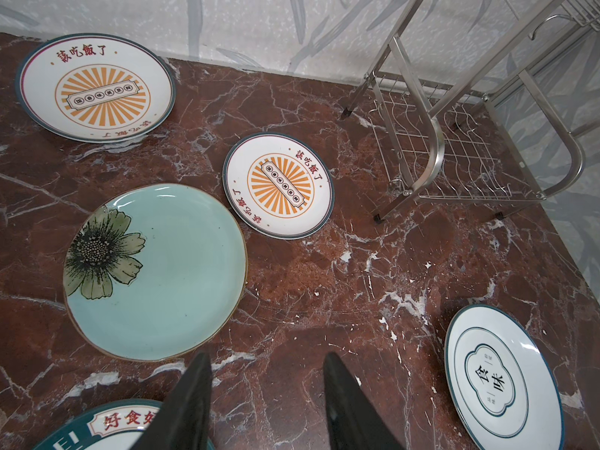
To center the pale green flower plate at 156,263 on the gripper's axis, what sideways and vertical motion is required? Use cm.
Shift 14.0 centimeters to the left and 9.2 centimeters down.
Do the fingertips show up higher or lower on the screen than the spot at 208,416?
The fingertips are higher in the photo.
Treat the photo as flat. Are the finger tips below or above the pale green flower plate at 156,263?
In the photo, the finger tips are below the pale green flower plate at 156,263.
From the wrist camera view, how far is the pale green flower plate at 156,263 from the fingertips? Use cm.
I estimate 25.5 centimeters.
